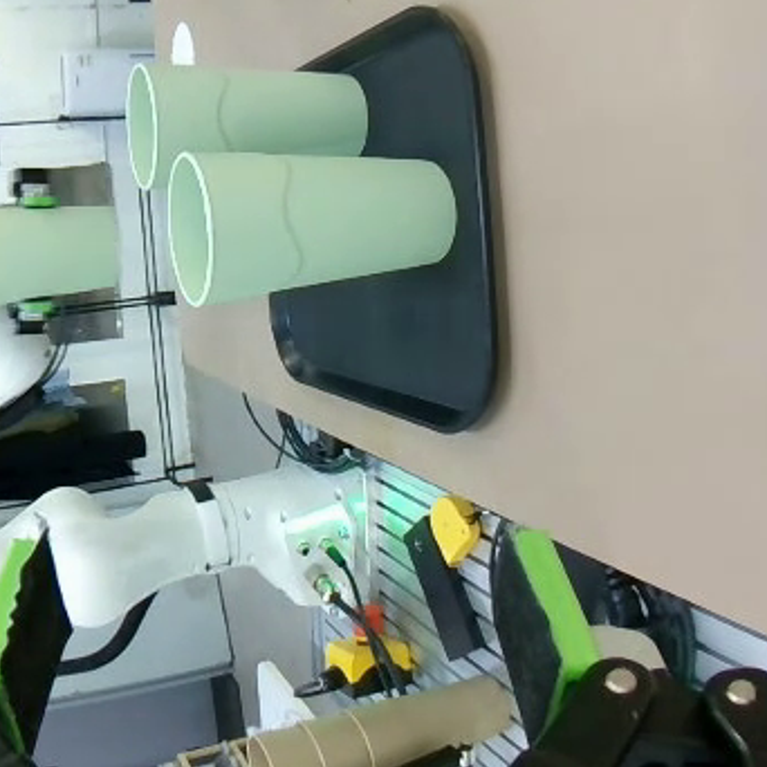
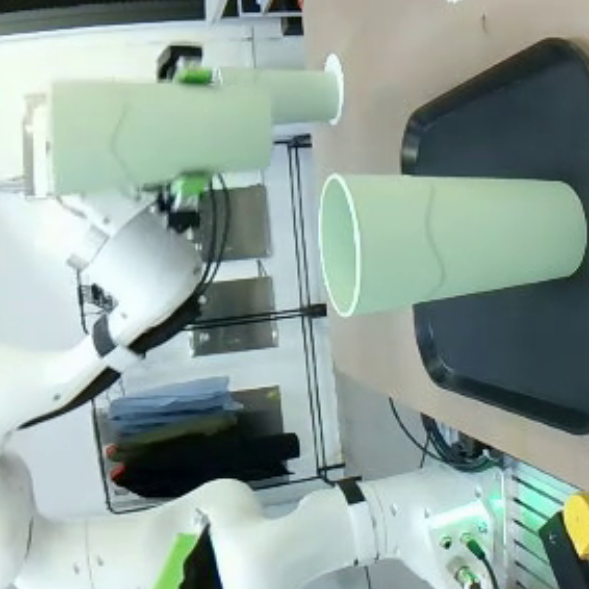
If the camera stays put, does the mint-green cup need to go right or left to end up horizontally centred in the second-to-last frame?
right
